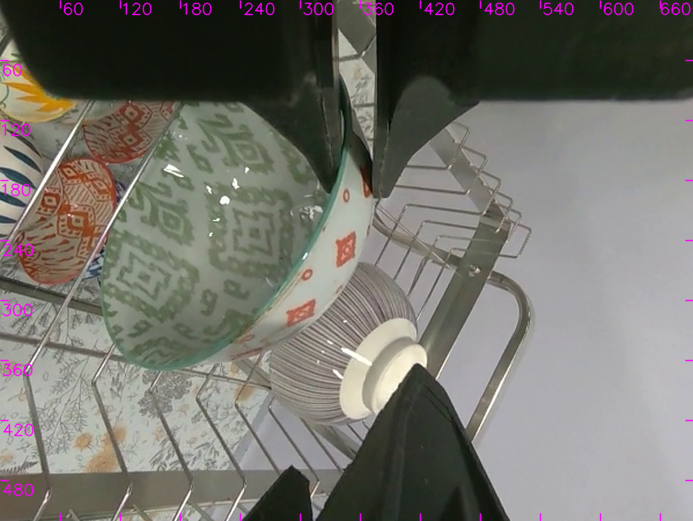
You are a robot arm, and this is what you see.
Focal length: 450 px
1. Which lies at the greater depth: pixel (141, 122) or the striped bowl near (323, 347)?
pixel (141, 122)
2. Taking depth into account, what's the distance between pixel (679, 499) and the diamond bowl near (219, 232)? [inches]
22.3
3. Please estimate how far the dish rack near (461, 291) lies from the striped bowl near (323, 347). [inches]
6.8
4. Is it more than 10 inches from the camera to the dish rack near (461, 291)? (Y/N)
Y.
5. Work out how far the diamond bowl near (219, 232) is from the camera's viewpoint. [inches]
7.1
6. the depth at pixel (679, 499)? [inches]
18.8
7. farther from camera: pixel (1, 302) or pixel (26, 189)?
pixel (1, 302)
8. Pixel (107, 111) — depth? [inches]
15.9
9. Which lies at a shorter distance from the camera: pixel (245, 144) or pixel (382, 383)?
pixel (245, 144)
